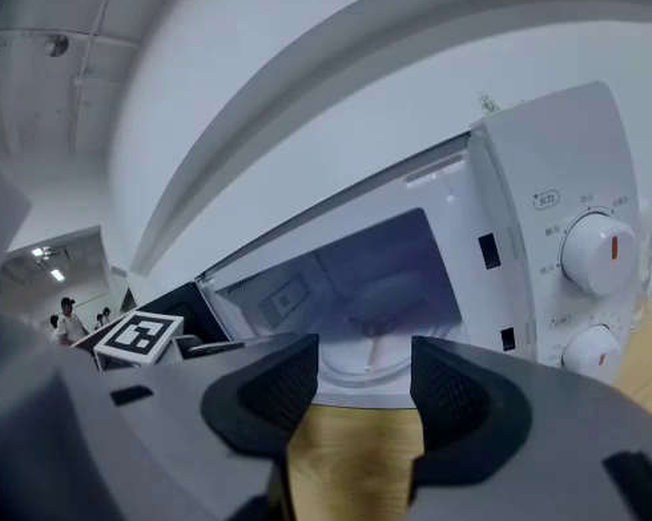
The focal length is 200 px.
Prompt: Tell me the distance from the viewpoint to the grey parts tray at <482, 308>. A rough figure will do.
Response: The camera can't see the grey parts tray from here.

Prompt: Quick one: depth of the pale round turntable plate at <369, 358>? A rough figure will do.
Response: ~11 inches

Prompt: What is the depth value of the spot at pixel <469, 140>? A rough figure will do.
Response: ~3 inches

